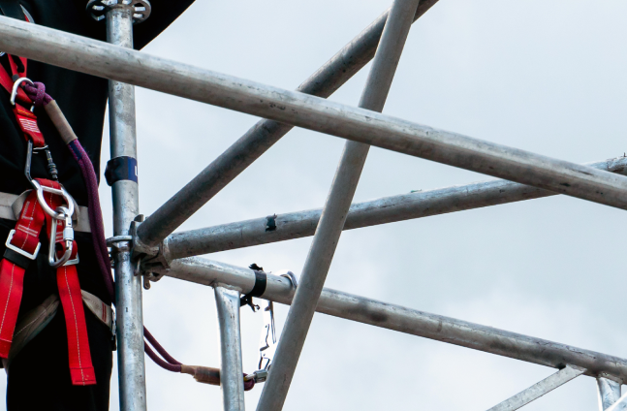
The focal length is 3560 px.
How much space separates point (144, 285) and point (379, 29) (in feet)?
4.70

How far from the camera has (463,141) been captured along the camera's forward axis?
10.2 meters

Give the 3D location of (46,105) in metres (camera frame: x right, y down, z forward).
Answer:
(-0.95, -0.36, 12.62)

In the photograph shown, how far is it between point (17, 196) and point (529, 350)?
4367 mm

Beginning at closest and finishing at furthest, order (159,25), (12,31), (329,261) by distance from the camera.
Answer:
(12,31) < (329,261) < (159,25)

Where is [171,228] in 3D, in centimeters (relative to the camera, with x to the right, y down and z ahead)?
(-52, 8, 1289)

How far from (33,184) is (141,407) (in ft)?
2.88

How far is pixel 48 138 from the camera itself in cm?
1291

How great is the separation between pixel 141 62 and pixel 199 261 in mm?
5111

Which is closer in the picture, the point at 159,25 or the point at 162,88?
the point at 162,88

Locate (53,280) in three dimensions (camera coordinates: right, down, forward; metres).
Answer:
(-0.89, 0.26, 12.25)

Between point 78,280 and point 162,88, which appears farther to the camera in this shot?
point 78,280

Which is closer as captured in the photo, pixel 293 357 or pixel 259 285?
pixel 293 357

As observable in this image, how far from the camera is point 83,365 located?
40.1 ft

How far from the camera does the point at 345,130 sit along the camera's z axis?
33.3 feet

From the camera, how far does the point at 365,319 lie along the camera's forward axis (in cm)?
1520

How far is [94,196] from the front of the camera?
12574 mm

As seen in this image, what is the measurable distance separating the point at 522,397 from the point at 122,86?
11.5 feet

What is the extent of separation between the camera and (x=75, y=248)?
12.3 meters

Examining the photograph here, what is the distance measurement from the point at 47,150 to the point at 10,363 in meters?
0.75

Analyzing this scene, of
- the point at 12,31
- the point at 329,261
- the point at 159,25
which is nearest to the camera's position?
the point at 12,31

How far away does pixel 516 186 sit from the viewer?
13126 mm

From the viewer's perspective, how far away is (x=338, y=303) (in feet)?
48.8
